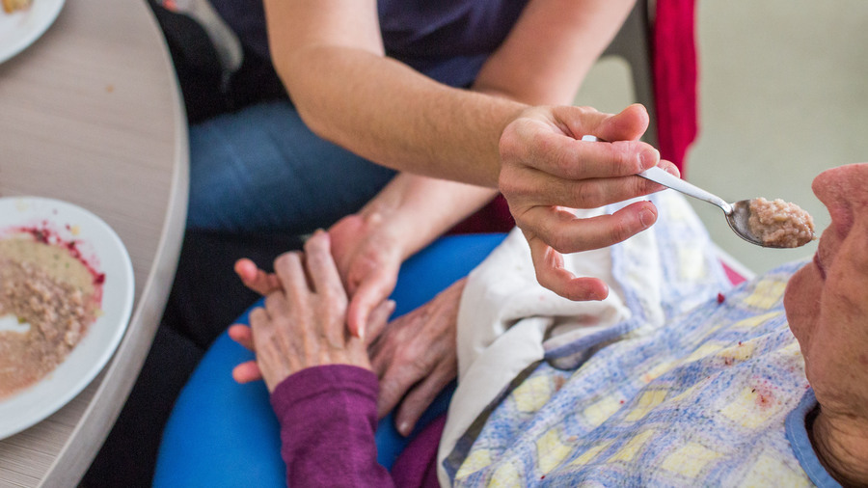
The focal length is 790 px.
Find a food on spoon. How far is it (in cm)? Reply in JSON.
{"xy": [780, 223], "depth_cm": 58.5}
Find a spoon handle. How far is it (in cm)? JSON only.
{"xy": [676, 183], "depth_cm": 52.3}
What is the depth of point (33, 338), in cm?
67.6
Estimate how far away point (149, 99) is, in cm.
81.6
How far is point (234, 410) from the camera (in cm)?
77.5
